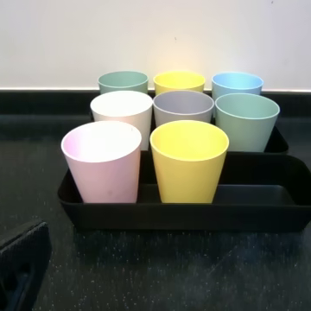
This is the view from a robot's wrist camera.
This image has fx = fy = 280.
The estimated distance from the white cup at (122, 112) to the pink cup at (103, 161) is 4.6 inches.
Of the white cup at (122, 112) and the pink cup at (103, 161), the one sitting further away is the white cup.
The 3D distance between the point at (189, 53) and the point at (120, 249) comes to 12.6 inches.
